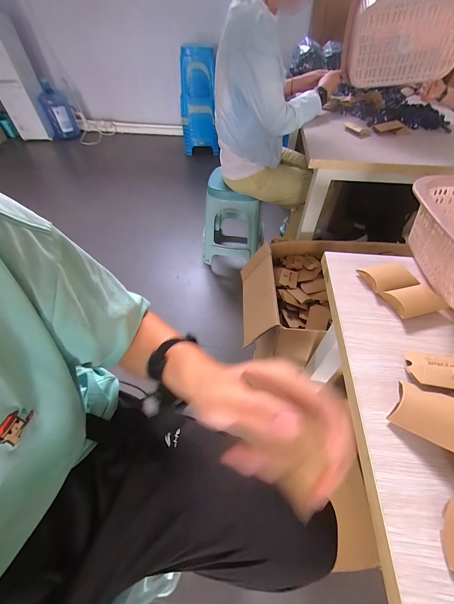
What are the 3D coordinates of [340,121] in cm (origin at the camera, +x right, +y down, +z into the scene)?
(40.4, -64.4, 88.2)

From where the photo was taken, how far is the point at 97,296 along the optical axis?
0.927ft

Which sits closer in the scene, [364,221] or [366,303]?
[366,303]

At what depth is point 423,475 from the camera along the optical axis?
0.812 feet

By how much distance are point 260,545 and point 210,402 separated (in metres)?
0.28

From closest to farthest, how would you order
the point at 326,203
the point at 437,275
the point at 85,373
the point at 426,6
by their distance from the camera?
the point at 437,275 < the point at 85,373 < the point at 426,6 < the point at 326,203

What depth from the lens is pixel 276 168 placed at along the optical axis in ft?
3.74

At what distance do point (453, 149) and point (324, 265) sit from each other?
854 millimetres

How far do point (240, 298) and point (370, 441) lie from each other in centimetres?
119.7

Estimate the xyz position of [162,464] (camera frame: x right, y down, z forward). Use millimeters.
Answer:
(-95, 238, 364)

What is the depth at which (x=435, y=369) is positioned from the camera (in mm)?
295

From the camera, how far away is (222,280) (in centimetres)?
146.1

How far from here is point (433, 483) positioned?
0.24m

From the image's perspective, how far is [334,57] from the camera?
1.35 m

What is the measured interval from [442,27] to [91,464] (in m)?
1.38

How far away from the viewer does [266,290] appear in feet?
3.13

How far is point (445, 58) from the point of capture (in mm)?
766

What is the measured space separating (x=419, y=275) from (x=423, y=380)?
0.693ft

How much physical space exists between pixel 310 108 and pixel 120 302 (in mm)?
990

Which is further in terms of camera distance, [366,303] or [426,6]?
[426,6]

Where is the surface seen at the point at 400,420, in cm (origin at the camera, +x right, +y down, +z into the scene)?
(18.8, 12.9, 26.9)

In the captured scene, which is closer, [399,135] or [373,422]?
[373,422]

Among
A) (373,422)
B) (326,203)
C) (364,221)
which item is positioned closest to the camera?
(373,422)
